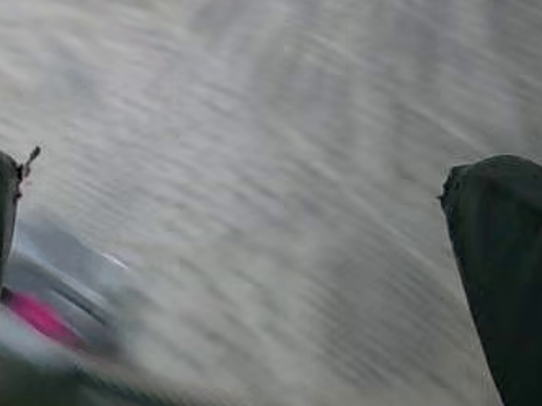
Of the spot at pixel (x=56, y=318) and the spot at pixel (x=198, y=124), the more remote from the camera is the spot at pixel (x=198, y=124).
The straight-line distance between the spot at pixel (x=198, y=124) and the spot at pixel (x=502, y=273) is 352mm.
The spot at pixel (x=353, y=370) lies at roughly 297mm from the camera.
